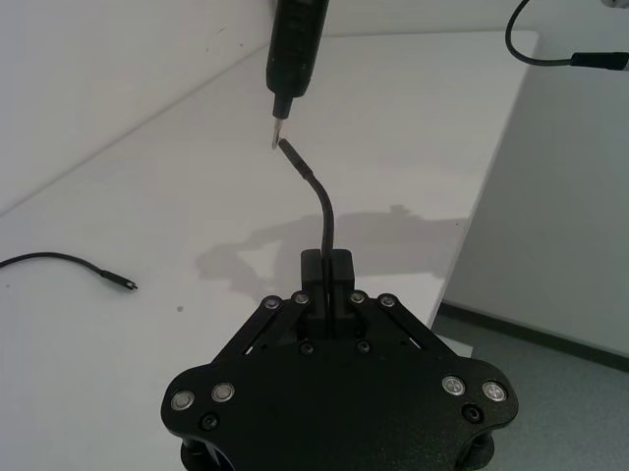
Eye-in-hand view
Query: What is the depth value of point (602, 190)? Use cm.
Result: Looks like 65.5 cm.
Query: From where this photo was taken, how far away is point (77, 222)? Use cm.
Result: I'd estimate 41.7 cm.
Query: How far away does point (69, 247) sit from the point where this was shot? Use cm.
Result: Its depth is about 38.4 cm.
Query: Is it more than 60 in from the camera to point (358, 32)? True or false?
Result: False
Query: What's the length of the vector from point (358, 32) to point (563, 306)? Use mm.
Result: They're about 706 mm apart.
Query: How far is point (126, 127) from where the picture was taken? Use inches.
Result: Roughly 22.8 in from the viewpoint.
